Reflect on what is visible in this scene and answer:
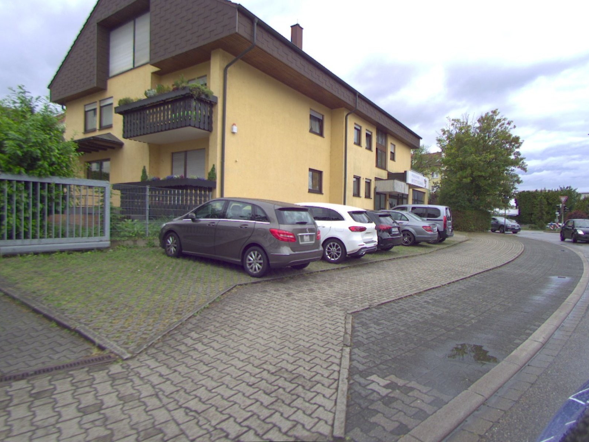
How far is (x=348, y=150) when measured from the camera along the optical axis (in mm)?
19296

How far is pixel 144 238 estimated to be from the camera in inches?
407

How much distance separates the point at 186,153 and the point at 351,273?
8792 millimetres

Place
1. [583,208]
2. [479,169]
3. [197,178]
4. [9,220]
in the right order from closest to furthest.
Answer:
[9,220] → [197,178] → [479,169] → [583,208]

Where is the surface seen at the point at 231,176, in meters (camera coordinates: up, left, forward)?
(1.55, 2.29, 13.12)

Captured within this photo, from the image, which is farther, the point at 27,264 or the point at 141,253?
the point at 141,253

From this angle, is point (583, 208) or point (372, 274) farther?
point (583, 208)

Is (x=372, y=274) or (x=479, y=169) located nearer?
(x=372, y=274)

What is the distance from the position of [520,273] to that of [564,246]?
12.9 meters

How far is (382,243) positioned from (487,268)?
10.2ft

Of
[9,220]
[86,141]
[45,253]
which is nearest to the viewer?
[9,220]

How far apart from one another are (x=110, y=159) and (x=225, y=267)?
36.8ft

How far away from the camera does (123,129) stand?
547 inches

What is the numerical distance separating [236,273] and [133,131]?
879 centimetres

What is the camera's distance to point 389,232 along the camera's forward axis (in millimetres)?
12162

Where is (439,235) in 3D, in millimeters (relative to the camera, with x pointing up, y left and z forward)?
(-672, -6906, 17583)

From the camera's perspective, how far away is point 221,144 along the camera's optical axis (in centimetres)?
1266

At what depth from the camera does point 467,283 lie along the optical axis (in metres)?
8.08

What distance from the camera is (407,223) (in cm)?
1559

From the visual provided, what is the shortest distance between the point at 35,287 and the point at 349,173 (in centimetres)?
1608

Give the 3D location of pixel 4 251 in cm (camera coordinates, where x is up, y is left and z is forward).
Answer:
(-60, 588, 729)

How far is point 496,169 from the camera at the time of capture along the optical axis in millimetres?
30967

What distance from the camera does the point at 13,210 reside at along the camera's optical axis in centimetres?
761
